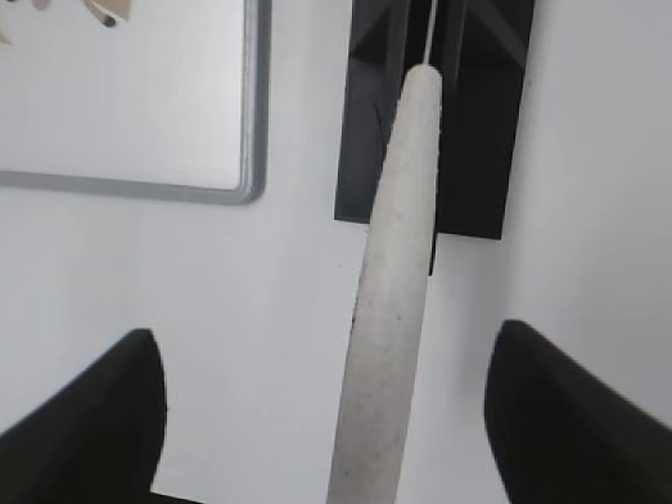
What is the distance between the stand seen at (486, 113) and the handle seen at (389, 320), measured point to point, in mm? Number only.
150

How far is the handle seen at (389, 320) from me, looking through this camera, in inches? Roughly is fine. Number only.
7

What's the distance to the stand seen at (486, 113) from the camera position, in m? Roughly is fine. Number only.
0.28

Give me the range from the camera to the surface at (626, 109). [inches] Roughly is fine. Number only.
11

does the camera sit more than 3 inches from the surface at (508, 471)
yes

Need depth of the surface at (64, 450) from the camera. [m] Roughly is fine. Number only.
0.08

